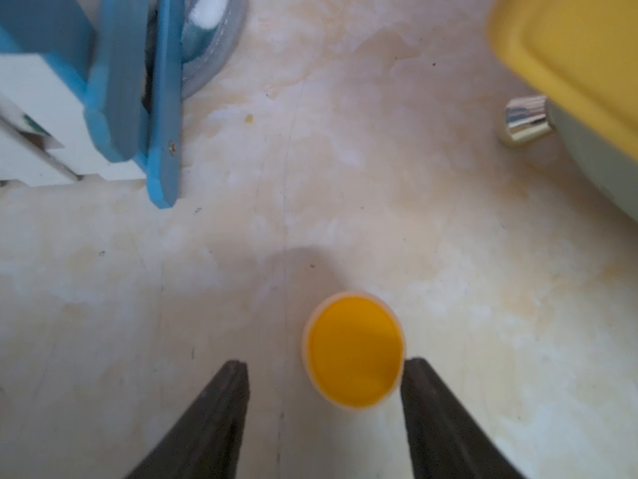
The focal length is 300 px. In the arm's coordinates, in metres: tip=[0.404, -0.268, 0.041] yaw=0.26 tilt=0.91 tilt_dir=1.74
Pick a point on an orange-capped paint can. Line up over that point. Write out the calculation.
Orange-capped paint can: pixel (354, 350)
Where the gripper would land: (321, 377)
Gap right in the picture ≈ 0.009 m
Gap up in the picture ≈ 0.007 m
Picture right, in the arm's axes = (cos(yaw), sin(yaw)) = (cos(0.26), sin(0.26)) = (0.966, 0.257)
Picture up, in the arm's axes = (-sin(yaw), cos(yaw)) = (-0.257, 0.966)
Move = gap right * picture right + gap up * picture up = 0.009 * (0.966, 0.257) + 0.007 * (-0.257, 0.966) = (0.007, 0.009) m
Target = tip + move = (0.404, -0.268) + (0.007, 0.009) = (0.411, -0.259) m
Length of the move = sqrt(0.007^2 + 0.009^2) = 0.011 m
Lined up before the move (within 0.02 m)? 0.011 < 0.02, so yes
